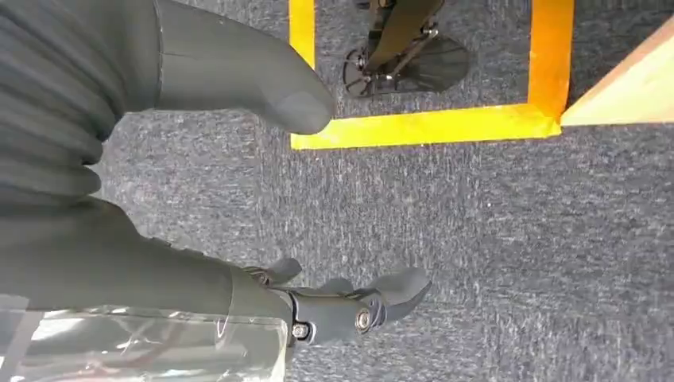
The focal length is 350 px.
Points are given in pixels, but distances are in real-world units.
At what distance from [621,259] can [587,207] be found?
84 millimetres

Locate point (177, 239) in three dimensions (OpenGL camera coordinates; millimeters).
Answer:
(-355, -102, -759)

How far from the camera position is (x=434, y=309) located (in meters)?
0.57

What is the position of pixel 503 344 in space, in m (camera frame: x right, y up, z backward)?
(0.259, -0.235, -0.533)

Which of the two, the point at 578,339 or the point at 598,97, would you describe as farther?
the point at 578,339

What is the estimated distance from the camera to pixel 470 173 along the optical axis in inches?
21.73

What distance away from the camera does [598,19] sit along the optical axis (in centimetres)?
48.0

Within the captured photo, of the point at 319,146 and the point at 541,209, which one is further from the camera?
the point at 319,146

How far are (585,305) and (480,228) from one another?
0.18 meters

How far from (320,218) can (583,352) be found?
459 mm

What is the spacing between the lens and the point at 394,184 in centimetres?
59.5

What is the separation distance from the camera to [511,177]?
53.2 centimetres

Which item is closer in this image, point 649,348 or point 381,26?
point 381,26

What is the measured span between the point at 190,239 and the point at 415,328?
0.50 metres

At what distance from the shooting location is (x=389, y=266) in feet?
1.97

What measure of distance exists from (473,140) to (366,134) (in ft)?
0.58

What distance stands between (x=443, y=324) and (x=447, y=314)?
0.057ft

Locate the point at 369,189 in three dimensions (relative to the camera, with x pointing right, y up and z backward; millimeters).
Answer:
(57, 7, -611)

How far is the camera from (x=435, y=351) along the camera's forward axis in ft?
1.85

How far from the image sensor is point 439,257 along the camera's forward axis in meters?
0.57

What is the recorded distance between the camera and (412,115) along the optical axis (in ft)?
1.90
